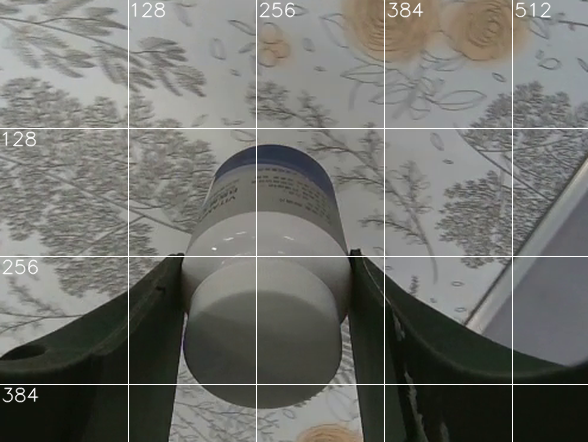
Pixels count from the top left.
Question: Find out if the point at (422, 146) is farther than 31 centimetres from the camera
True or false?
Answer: False.

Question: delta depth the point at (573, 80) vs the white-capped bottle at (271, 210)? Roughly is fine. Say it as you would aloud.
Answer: Nine centimetres.

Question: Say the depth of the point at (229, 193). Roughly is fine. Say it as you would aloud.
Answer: Thirteen centimetres.

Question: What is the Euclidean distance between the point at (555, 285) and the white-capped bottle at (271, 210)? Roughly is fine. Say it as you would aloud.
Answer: Nineteen centimetres.

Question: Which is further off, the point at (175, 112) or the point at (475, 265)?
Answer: The point at (475, 265).

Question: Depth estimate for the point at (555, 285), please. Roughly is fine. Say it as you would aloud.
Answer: Twenty-four centimetres.

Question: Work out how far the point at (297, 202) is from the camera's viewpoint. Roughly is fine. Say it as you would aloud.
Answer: Thirteen centimetres.

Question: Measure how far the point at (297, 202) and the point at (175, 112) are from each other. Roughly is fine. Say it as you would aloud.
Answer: Ten centimetres.

